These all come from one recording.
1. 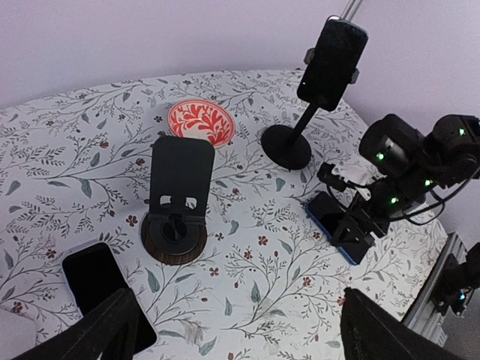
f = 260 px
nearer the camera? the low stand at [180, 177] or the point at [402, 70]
the low stand at [180, 177]

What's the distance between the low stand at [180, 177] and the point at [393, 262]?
45.2 centimetres

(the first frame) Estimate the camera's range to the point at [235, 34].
57.3 centimetres

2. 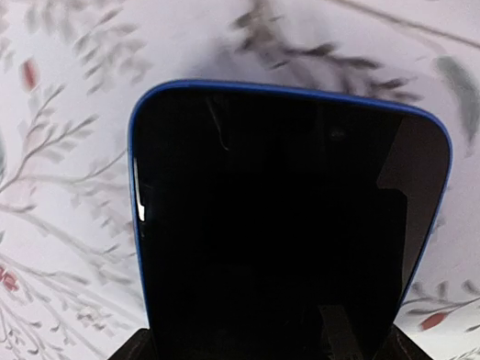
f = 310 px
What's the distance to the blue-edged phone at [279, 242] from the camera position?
7.1 centimetres

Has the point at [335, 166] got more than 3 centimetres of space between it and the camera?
yes

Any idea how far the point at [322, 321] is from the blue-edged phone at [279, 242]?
3.0 centimetres

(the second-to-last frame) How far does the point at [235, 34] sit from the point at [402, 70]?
50.0 centimetres

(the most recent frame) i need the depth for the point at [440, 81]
6.4 centimetres

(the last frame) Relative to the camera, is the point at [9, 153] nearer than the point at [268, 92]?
no

